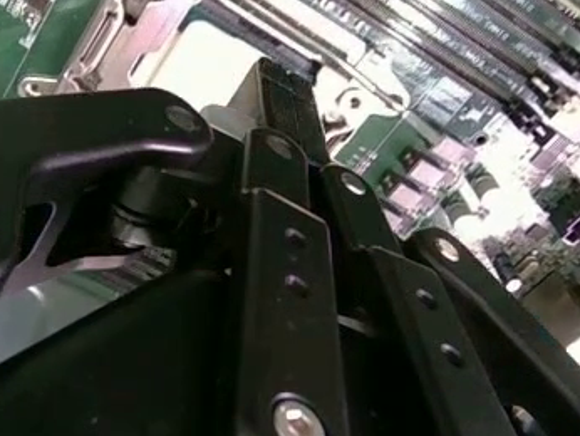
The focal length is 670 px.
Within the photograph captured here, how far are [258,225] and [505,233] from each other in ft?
0.54

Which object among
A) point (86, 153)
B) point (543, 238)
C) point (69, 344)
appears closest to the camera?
point (69, 344)

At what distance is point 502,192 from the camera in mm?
216

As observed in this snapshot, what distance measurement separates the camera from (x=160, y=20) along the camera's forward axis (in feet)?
0.57

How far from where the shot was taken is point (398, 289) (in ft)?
0.32

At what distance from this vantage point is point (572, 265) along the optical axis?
0.810 ft

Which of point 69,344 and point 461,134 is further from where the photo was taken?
point 461,134

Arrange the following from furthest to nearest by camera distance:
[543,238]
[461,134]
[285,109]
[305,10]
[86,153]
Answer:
[543,238], [461,134], [305,10], [285,109], [86,153]

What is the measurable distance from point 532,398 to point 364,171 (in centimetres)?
12.1

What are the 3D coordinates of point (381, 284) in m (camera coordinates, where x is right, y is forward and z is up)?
(0.013, 0.098, -0.009)

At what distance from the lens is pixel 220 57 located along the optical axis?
0.18 meters

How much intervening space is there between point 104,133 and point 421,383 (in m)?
0.06

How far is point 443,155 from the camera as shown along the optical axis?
0.21 m

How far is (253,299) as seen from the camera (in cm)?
7.9

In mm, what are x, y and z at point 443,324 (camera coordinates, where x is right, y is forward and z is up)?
(20, 95, -14)

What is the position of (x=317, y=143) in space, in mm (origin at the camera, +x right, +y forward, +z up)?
(6, 138, 16)

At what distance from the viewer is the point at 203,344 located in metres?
0.08

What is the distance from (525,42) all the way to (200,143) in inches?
4.84

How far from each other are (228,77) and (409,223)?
82 millimetres

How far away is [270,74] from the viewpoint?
0.492 feet

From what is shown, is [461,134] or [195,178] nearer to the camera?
[195,178]

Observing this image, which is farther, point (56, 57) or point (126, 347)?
point (56, 57)
